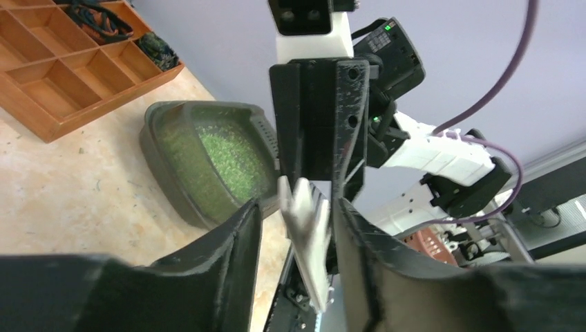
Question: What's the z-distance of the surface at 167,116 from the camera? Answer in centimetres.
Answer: 49.3 cm

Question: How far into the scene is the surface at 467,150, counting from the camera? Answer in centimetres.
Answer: 42.0 cm

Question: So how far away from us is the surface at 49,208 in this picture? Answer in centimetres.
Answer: 37.3 cm

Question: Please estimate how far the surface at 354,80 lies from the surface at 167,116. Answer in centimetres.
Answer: 38.5 cm

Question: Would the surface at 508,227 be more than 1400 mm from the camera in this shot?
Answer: no

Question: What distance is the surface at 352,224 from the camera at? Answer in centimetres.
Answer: 10.6 cm

